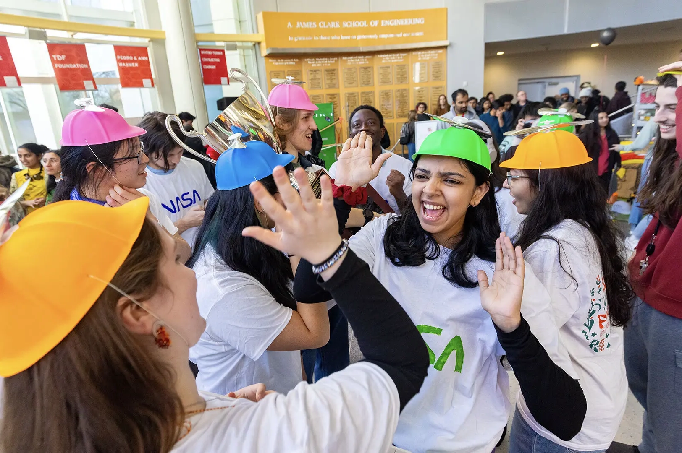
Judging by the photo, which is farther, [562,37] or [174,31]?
[562,37]

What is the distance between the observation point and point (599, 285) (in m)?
1.26

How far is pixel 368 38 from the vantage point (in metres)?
7.57

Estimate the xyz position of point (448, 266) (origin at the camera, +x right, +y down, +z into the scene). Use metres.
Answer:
(0.34, 0.12, 1.18)

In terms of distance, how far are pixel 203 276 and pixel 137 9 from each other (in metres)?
7.15

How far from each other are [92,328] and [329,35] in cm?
796

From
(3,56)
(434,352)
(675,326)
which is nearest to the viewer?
(434,352)

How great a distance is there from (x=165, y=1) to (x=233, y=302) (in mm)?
6841

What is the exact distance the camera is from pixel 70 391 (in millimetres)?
562

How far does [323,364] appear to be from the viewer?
6.71ft

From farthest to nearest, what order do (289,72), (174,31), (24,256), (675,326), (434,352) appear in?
1. (289,72)
2. (174,31)
3. (675,326)
4. (434,352)
5. (24,256)

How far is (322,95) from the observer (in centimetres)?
788

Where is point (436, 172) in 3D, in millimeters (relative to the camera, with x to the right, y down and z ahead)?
(324, -185, 1279)

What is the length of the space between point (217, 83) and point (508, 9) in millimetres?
5887

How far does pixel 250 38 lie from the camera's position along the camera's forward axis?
712 cm

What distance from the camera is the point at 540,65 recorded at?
424 inches

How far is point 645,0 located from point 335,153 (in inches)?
247

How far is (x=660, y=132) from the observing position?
1672 millimetres

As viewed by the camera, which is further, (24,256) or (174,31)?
(174,31)

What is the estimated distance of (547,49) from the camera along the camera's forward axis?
10.2 m

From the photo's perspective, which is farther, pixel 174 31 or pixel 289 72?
pixel 289 72

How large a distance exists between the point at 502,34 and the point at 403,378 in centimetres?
870

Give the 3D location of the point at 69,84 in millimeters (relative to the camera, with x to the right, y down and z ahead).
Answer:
(-3786, -1985, 5250)
